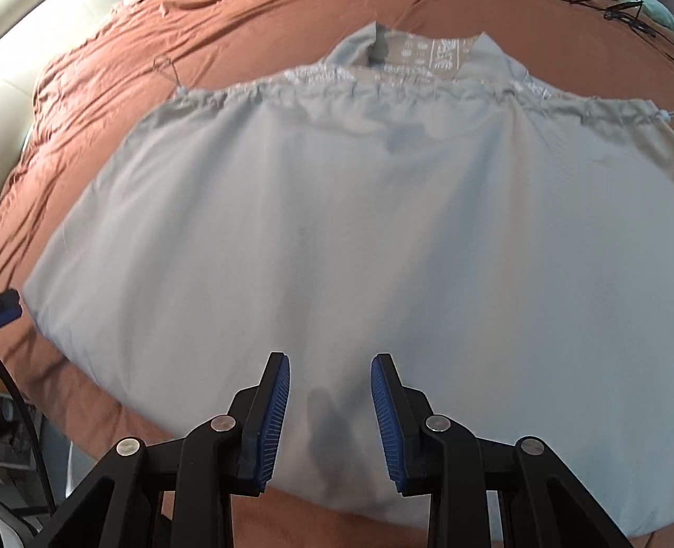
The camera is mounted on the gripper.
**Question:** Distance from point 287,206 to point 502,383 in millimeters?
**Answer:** 157 mm

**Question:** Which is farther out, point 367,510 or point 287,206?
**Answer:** point 287,206

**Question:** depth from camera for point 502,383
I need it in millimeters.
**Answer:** 137 mm

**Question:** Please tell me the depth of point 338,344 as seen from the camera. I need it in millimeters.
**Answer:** 155 mm

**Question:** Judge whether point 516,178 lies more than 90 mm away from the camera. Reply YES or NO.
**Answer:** YES

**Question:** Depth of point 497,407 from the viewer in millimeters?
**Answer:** 132 mm

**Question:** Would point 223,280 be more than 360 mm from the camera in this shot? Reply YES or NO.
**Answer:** NO

